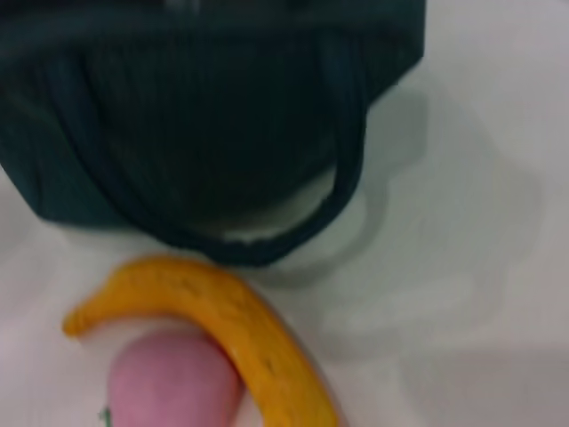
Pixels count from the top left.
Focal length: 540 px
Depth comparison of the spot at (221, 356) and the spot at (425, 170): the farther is the spot at (425, 170).
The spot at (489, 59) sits 40 cm from the camera.
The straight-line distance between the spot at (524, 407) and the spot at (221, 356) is 16 cm.
